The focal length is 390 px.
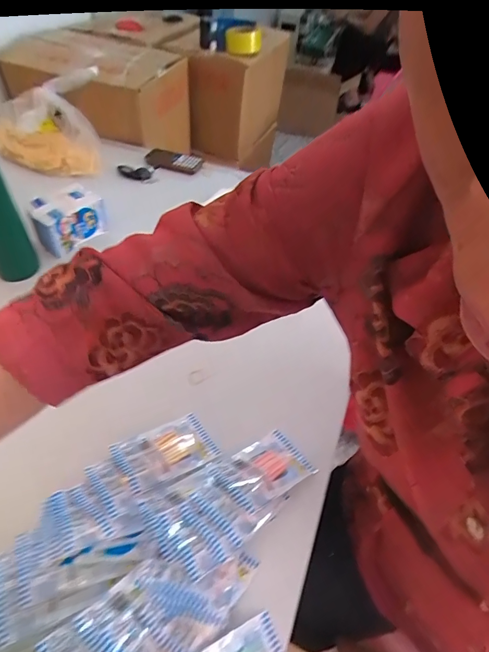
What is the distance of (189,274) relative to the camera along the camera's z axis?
0.261 metres

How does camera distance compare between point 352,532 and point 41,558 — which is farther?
point 352,532

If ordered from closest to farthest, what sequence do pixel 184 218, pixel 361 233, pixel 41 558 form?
pixel 361 233
pixel 184 218
pixel 41 558

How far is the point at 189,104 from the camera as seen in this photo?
50.08 inches

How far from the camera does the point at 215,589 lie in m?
0.338

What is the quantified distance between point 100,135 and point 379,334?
0.979 metres

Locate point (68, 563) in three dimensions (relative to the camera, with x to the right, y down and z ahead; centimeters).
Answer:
(-15.4, 20.7, 34.1)

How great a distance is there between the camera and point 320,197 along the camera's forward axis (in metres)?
0.230

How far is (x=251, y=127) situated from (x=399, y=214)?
4.126ft

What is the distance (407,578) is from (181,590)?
0.233 metres

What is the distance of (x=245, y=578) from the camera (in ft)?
1.206

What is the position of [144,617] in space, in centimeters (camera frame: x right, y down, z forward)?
(-8.0, 23.3, 31.3)

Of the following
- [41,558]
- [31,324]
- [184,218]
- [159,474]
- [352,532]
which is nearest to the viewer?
[31,324]

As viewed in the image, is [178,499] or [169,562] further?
[178,499]

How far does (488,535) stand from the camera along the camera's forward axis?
0.248 m

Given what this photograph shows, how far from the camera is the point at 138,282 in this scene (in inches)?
10.64

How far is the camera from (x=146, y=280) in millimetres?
270

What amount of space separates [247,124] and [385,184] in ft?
4.001

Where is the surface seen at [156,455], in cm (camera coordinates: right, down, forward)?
(-9.4, 13.8, 41.9)

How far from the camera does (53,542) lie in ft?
1.139

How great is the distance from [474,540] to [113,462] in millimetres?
324

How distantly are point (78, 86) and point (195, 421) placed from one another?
112.3 centimetres

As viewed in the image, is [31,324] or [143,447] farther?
[143,447]
